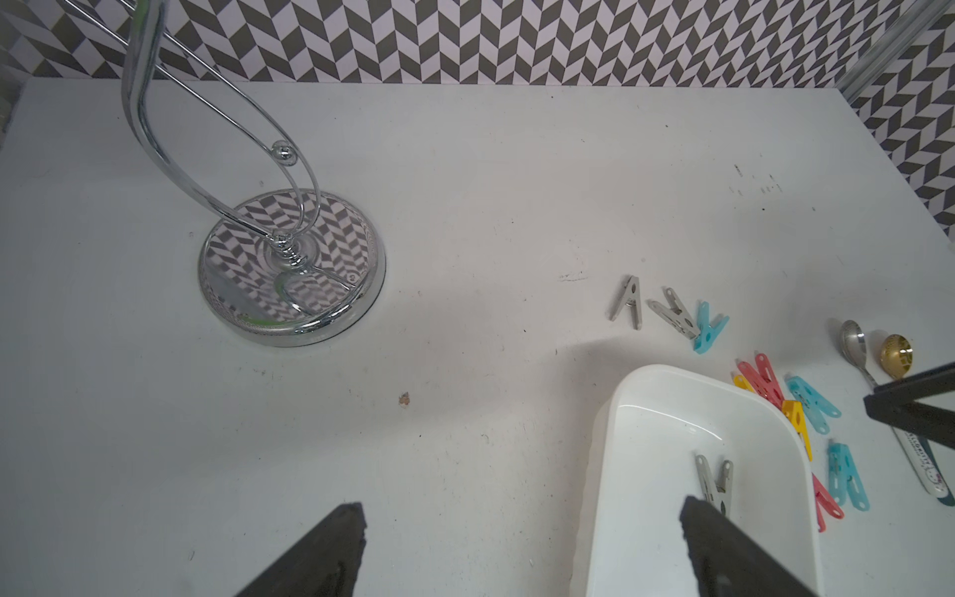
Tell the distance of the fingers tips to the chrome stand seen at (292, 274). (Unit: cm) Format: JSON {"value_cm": 29.6}
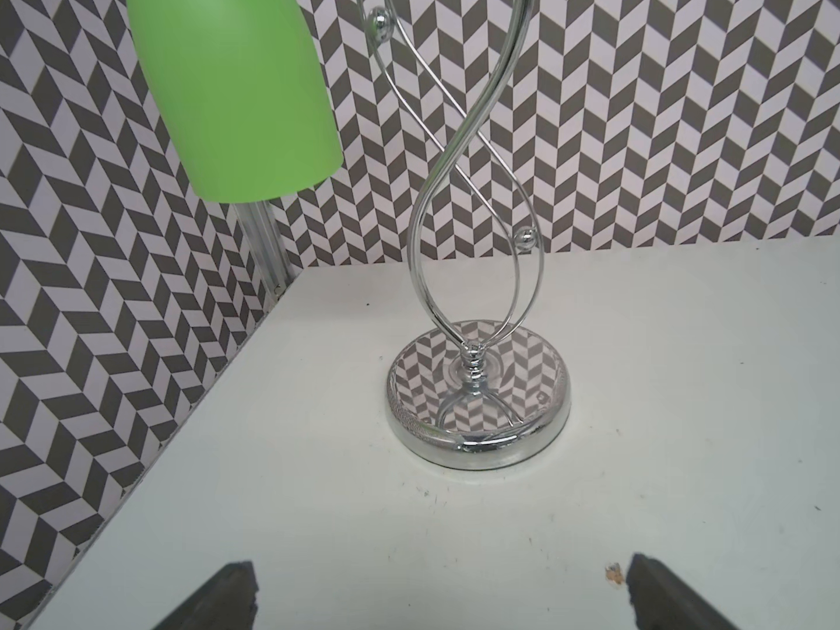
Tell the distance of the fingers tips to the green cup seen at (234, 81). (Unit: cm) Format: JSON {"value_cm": 19.1}
